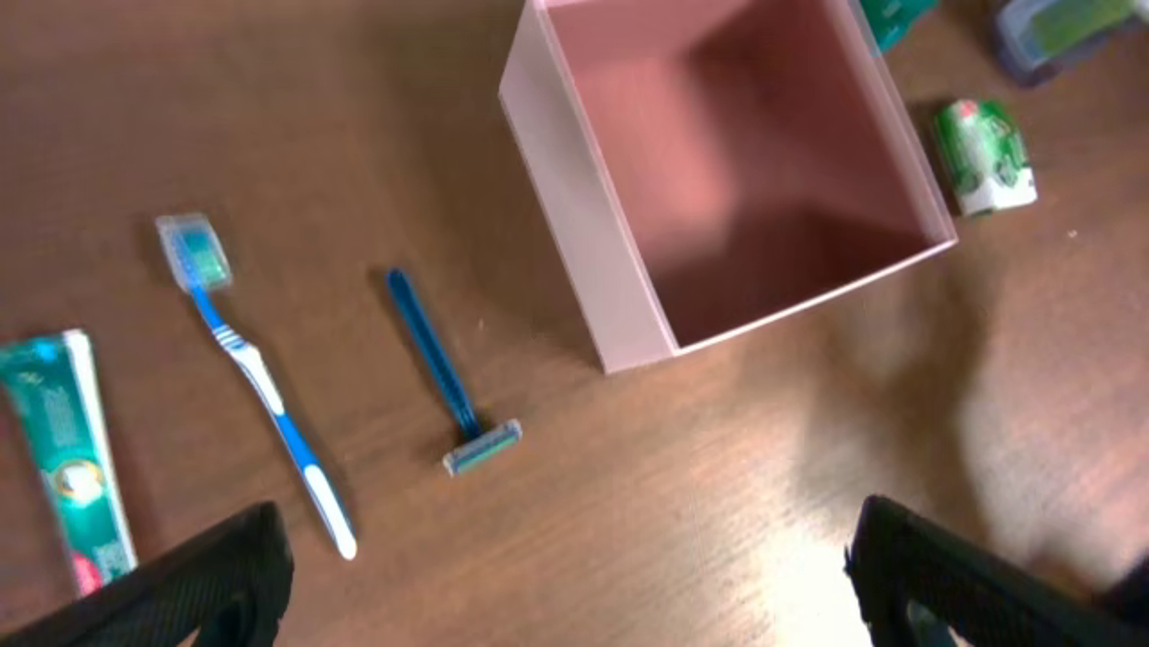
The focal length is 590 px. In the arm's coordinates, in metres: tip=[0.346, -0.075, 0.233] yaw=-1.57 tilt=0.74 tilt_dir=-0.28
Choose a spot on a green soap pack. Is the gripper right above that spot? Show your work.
Green soap pack: at (45, 362)
Where the gripper would land: (469, 491)
Offset right in the image ≈ -0.199 m
Offset up in the image ≈ 0.057 m
Image right, in the arm's axes = (cos(yaw), sin(yaw)) = (cos(-1.57), sin(-1.57)) = (0.001, -1.000)
Image up, in the arm's axes = (-sin(yaw), cos(yaw)) = (1.000, 0.001)
Move = offset right × image right + offset up × image up = -0.199 × (0.001, -1.000) + 0.057 × (1.000, 0.001) = (0.057, 0.199) m
Target = tip + move = (0.346, -0.075) + (0.057, 0.199) = (0.403, 0.124) m
Length of the move = √(0.057² + 0.199²) = 0.207 m
Lined up (within 0.02 m)? 0.207 ≥ 0.02, so no
